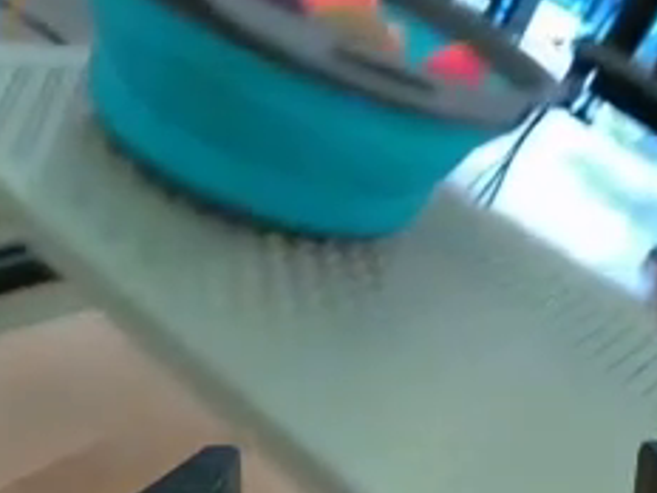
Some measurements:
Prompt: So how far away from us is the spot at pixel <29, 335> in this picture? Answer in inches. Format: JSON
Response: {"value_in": 19}

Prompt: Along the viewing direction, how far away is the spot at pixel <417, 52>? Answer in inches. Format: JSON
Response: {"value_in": 15}

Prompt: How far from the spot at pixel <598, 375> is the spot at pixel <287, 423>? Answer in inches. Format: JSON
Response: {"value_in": 6}

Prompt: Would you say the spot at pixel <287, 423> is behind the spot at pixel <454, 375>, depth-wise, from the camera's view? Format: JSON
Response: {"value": false}

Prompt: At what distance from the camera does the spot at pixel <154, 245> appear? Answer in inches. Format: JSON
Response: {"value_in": 11}

